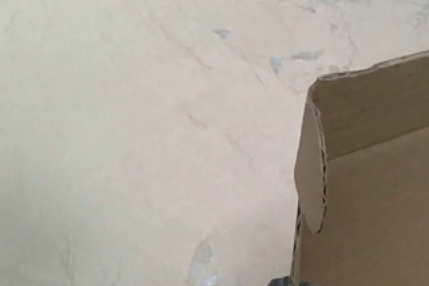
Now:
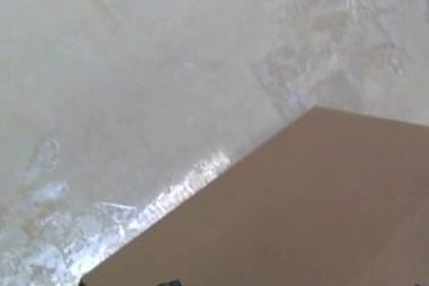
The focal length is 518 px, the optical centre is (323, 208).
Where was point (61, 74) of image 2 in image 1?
[213, 196]
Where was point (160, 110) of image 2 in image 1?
[288, 217]
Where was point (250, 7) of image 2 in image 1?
hidden
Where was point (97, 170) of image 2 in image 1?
[242, 263]
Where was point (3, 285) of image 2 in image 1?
out of view
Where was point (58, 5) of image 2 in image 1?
[210, 151]
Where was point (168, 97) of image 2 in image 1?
[293, 207]
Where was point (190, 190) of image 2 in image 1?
hidden
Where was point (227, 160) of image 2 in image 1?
hidden
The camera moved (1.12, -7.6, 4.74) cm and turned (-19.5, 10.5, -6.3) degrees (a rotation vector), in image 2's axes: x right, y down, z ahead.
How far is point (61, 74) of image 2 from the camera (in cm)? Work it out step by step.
Same point in image 1: (213, 196)
Lens distortion: small
Without the rotation = (213, 196) rotated by (19.5, -10.5, 6.3) degrees = (108, -16)
Disparity in y = -16 - 74 = -90 px
Pixels from centre = -16 - 208 = -224 px
Depth = (focal length * move down - pixels from centre * move ahead) / disparity = (518 * (-7.6) - (-224) * 4.74) / (-90) = (-3936.8 - (-1061.76)) / (-90) = -2875.04 / (-90) = 31.9 cm
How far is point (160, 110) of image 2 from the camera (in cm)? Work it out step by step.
Same point in image 1: (288, 217)
Lens distortion: small
Without the rotation = (288, 217) rotated by (19.5, -10.5, 6.3) degrees = (194, 22)
Disparity in y = 22 - 110 = -88 px
Pixels from centre = 22 - 208 = -186 px
Depth = (focal length * move down - pixels from centre * move ahead) / disparity = (518 * (-7.6) - (-186) * 4.74) / (-88) = (-3936.8 - (-881.64)) / (-88) = -3055.16 / (-88) = 34.7 cm
